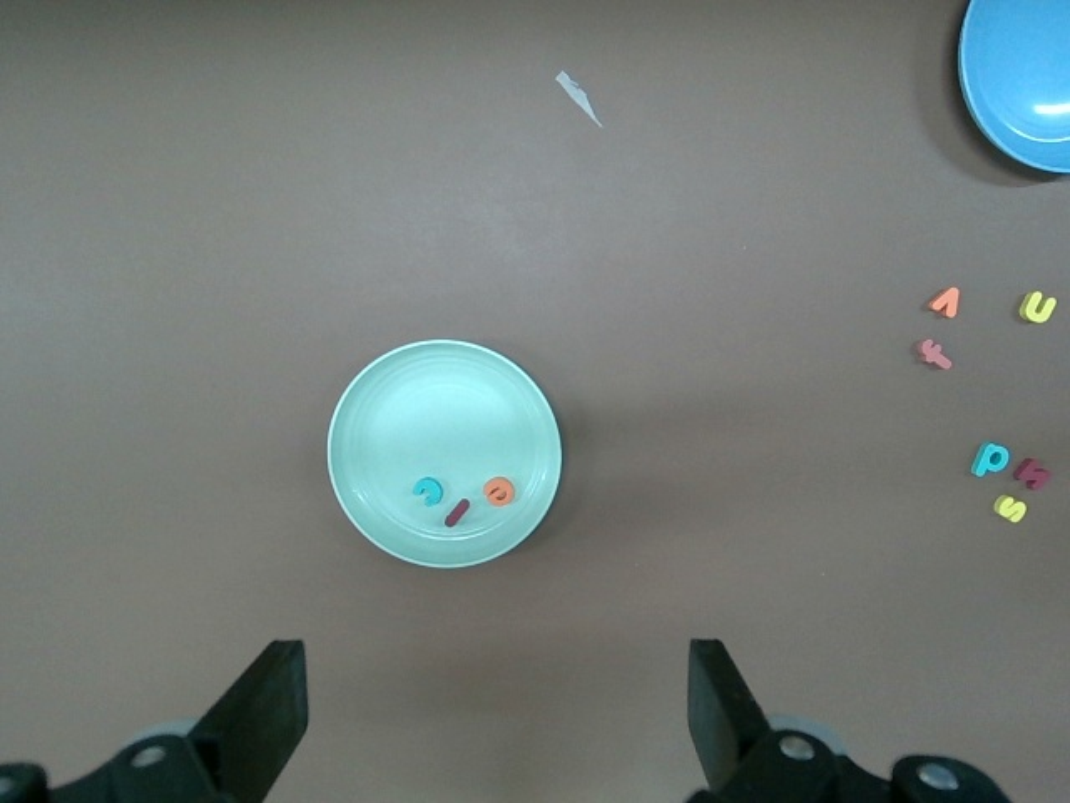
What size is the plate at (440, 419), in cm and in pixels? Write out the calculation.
Real size: about 19.7 cm
Edges: (328, 453), (560, 453)
Size in pixels = 560 - 328 = 232 px
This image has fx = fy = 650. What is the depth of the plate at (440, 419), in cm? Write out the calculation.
Depth = focal length * real size / size in pixels = 650 * 19.7 / 232 = 55.2 cm
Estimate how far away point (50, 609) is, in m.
0.592
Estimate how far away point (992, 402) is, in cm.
57.3
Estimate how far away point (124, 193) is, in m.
0.535
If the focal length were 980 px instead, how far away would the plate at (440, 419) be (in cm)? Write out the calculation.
Depth = focal length * real size / size in pixels = 980 * 19.7 / 232 = 83.2 cm
